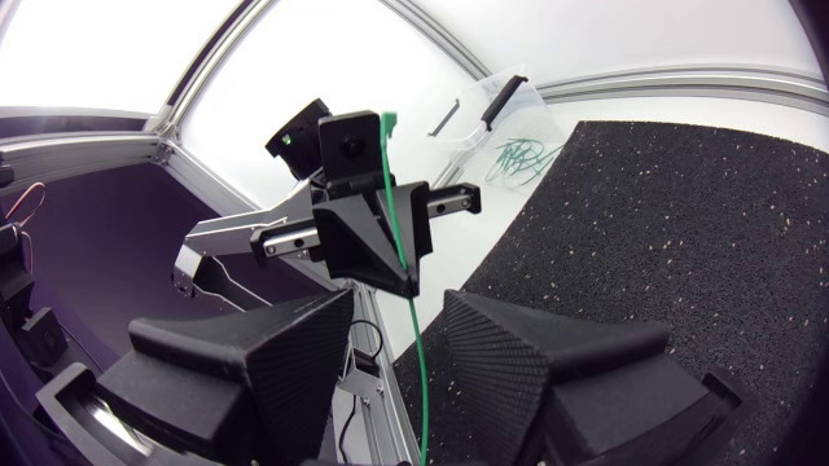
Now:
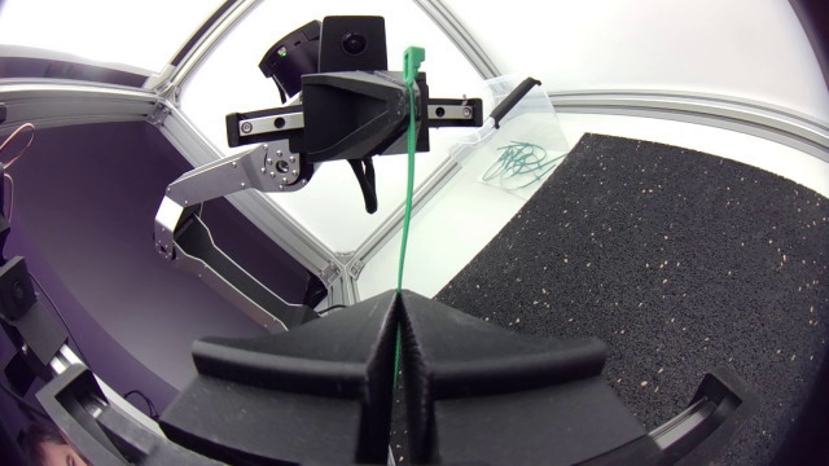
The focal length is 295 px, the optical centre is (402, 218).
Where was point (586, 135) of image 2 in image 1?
[580, 123]
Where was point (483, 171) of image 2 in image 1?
[485, 172]
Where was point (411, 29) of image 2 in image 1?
[395, 42]
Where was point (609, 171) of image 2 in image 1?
[605, 157]
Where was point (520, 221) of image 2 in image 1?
[524, 219]
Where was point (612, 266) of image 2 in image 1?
[616, 252]
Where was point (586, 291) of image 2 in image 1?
[593, 281]
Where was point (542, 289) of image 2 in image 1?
[551, 283]
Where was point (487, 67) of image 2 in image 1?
[476, 68]
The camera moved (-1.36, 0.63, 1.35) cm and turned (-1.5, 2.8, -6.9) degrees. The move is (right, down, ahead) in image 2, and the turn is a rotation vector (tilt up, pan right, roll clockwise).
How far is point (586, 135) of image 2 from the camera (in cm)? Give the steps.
In image 1: (580, 123)
Lens distortion: too large to triangulate
Depth by eye ≈ 46.4 cm
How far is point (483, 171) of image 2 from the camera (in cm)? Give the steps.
In image 1: (485, 172)
Lens distortion: small
Corrected for the turn = (485, 172) rotated by (1.5, -2.8, 6.9) degrees = (475, 174)
Parallax in x = 475 - 483 = -8 px, too small to triangulate
Depth by eye ≈ 68.6 cm
